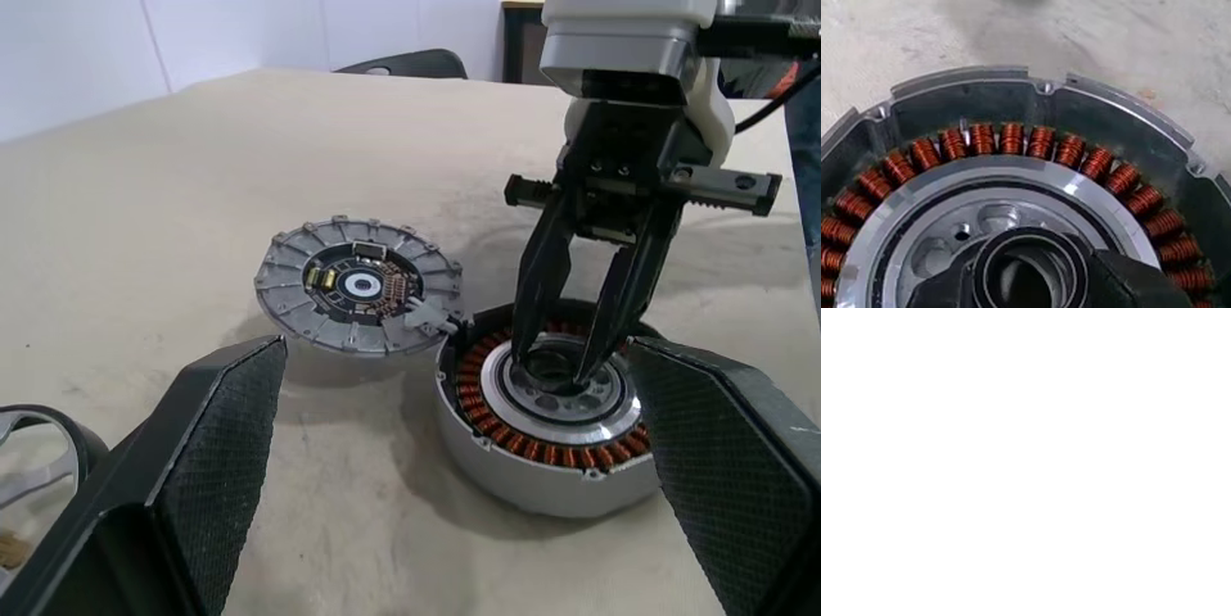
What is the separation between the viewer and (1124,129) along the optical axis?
0.123 metres

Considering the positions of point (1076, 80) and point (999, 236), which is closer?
point (999, 236)

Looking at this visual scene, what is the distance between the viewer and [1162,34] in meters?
0.170

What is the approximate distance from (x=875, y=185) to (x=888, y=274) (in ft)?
0.066

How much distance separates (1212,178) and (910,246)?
58mm

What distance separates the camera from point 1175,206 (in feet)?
0.377

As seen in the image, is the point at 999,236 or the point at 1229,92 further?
the point at 1229,92

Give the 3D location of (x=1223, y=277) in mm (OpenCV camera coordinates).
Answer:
(36, 23, 107)

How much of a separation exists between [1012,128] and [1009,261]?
0.032m

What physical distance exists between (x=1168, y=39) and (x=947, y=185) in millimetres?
87

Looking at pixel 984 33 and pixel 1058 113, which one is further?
pixel 984 33

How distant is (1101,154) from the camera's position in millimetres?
119

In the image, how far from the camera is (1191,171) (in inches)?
4.48

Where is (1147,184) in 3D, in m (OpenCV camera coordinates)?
(0.024, 0.006, 0.118)

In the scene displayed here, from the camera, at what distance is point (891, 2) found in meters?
0.174

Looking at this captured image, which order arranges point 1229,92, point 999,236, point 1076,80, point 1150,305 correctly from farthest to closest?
1. point 1229,92
2. point 1076,80
3. point 999,236
4. point 1150,305

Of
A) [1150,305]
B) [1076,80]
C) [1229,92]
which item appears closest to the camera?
[1150,305]

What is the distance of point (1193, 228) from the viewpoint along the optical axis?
0.365 feet

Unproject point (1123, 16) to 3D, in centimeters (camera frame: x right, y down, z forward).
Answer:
(2.7, -3.8, 17.3)

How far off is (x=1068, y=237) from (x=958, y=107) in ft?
0.127

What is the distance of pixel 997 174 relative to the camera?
0.114 metres

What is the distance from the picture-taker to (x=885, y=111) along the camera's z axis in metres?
0.118
